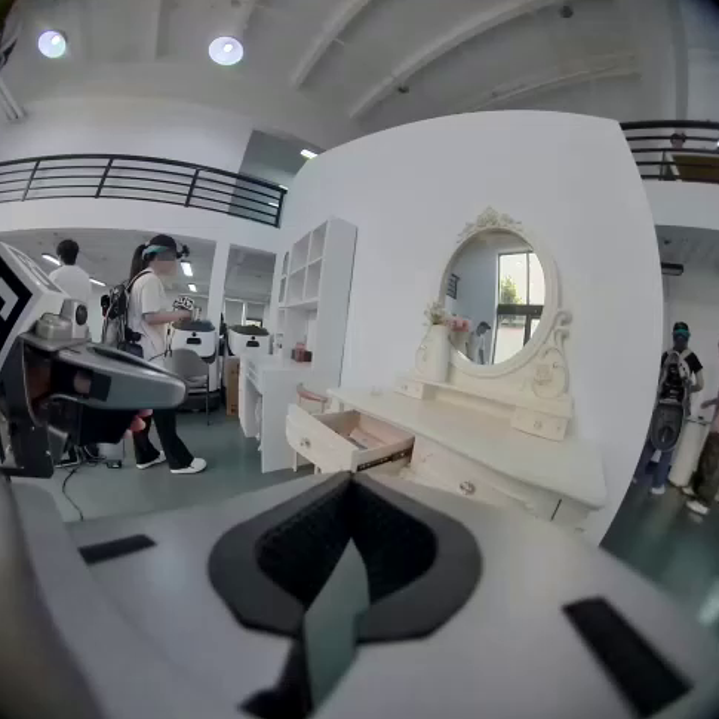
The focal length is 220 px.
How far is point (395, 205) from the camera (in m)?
1.267
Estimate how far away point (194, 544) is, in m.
0.044
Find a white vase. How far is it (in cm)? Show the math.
Position in the image: (435, 350)
Edge pixels: (431, 379), (436, 325)
Size in pixels = √((436 - 431)² + (379 - 325)²) = 54 px
Real size ≈ 23.7 cm
Distance from the camera = focal length × real size / size in pixels = 220 × 23.7 / 54 = 96.6 cm
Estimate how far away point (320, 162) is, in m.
2.323
